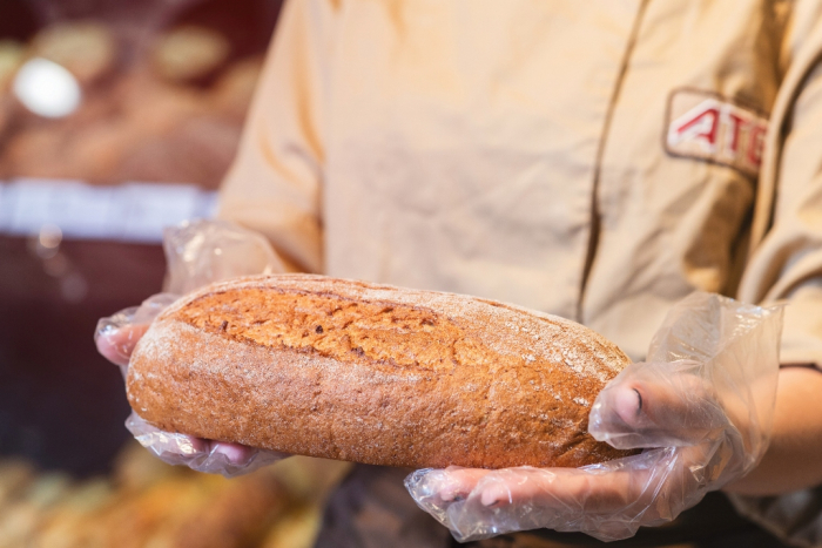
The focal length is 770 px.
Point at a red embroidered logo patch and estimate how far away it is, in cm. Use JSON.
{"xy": [715, 130], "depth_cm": 51.9}
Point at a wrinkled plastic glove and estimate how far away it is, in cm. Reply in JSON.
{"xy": [648, 413], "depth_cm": 36.7}
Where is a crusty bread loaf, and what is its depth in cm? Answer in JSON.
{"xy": [374, 373], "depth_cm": 40.9}
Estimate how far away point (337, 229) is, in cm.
63.3
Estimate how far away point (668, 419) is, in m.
0.374
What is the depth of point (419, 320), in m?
0.425
